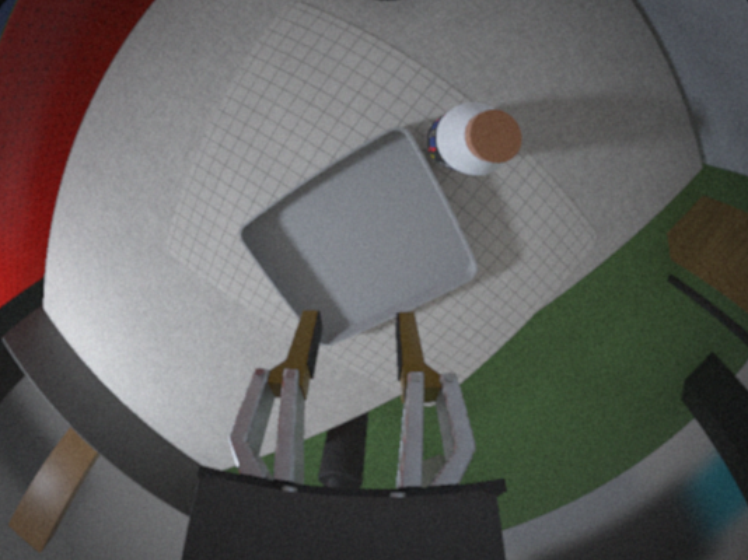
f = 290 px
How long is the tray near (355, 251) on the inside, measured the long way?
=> 186 mm
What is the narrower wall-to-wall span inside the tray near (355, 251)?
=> 156 mm
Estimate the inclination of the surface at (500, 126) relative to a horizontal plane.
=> 0°
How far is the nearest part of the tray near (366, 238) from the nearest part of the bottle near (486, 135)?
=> 6 mm
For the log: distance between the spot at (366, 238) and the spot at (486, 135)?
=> 171 mm
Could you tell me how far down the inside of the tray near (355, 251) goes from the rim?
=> 21 mm
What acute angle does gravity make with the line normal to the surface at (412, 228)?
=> 0°
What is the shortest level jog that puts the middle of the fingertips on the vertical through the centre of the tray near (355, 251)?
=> 14 mm
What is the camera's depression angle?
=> 65°
